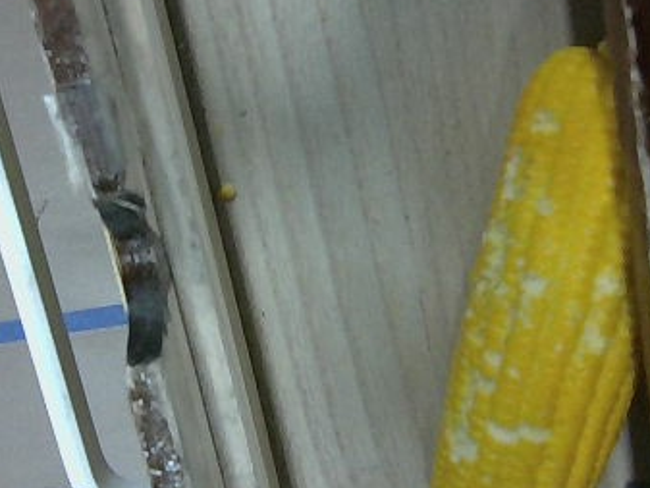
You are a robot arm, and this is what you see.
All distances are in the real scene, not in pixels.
Question: Work out how far pixel 556,168 is from pixel 404,361.
Answer: 9.0 cm

Question: What is the distance between the camera and pixel 556,168?
Answer: 21.4 cm

Question: How far does pixel 596,307 sit from pixel 234,110?
Answer: 11.2 cm

Question: Find how much deeper pixel 234,110 is than pixel 74,101 in this image.
Answer: 7.0 cm

